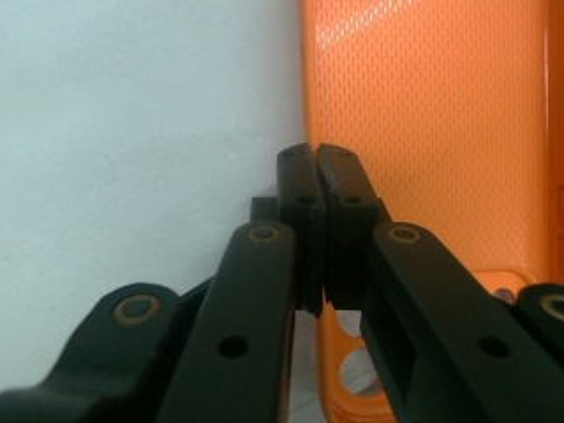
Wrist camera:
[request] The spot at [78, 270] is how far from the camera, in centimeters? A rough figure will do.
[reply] 12
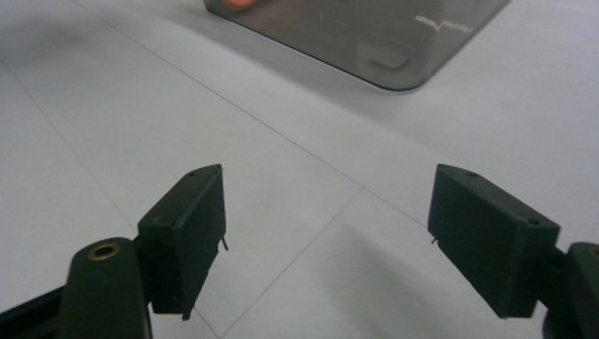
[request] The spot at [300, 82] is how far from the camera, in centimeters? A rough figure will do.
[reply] 21
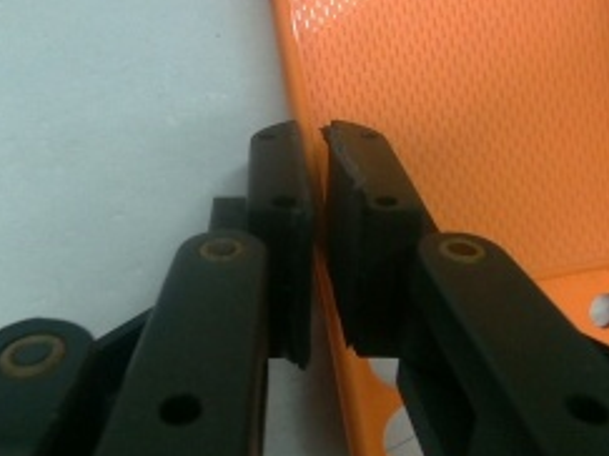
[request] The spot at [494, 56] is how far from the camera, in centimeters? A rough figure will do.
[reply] 11
